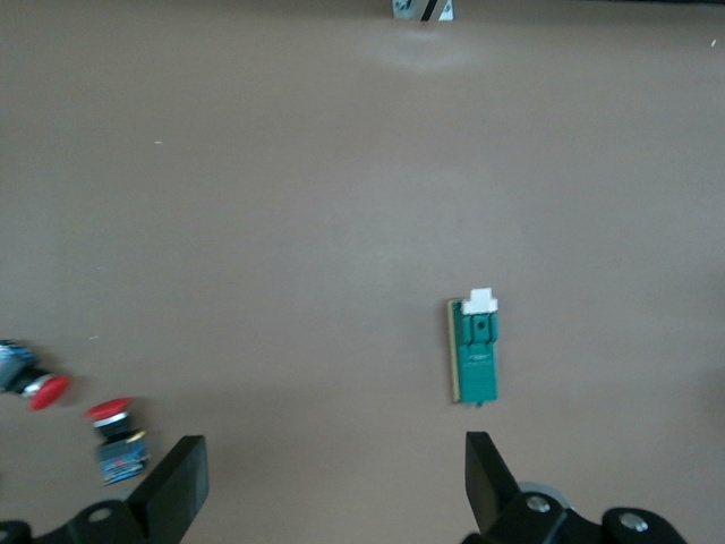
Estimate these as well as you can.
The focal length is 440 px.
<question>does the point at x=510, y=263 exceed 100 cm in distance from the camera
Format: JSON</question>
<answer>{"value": false}</answer>
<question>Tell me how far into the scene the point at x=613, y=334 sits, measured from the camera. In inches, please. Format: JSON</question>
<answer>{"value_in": 22.4}</answer>
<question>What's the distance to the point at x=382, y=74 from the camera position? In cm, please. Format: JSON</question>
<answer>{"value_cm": 54.3}</answer>
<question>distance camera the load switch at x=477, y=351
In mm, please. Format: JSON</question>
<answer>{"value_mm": 503}</answer>
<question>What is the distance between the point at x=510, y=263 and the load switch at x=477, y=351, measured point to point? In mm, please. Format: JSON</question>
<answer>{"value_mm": 127}</answer>
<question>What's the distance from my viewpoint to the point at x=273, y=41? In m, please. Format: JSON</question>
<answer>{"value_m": 0.524}</answer>
